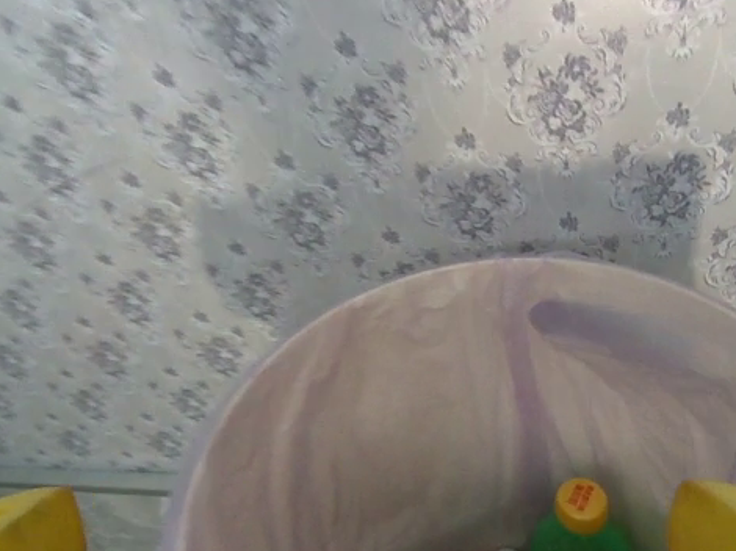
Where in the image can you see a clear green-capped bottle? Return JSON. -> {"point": null}
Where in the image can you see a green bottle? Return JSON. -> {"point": [580, 542]}
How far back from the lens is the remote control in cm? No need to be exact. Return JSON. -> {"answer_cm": null}
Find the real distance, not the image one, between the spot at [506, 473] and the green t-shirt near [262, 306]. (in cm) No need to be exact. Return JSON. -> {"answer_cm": null}
